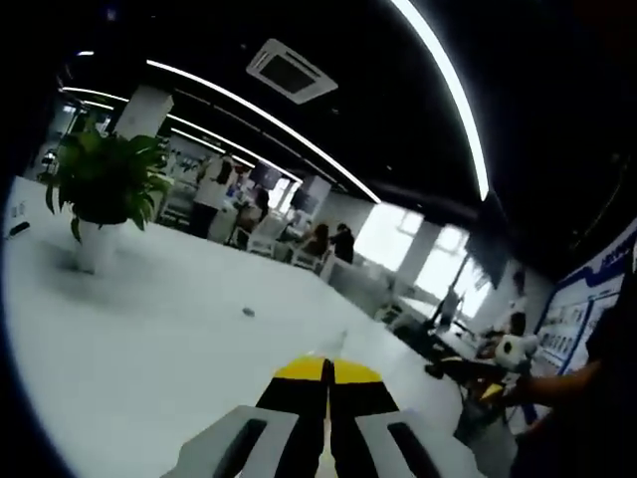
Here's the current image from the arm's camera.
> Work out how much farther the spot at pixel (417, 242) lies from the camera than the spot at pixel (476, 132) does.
3.78 metres
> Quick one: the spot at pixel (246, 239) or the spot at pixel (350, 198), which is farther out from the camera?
The spot at pixel (350, 198)
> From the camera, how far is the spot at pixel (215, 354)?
0.33 metres
